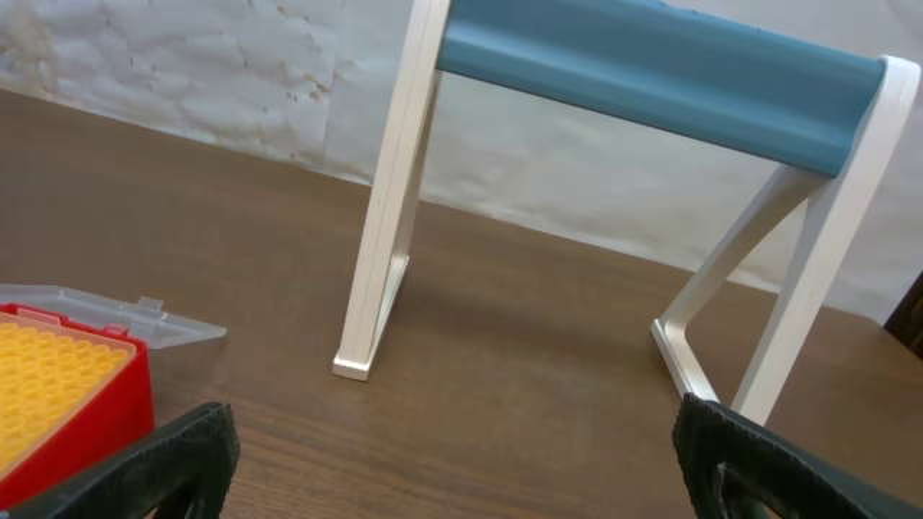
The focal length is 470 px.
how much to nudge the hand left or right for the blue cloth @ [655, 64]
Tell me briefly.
I'd say 11.4cm right.
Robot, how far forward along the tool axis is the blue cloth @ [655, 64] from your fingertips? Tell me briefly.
23.5cm from the fingertips.
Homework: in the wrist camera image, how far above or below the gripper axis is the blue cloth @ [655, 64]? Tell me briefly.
Just 4.5cm up.
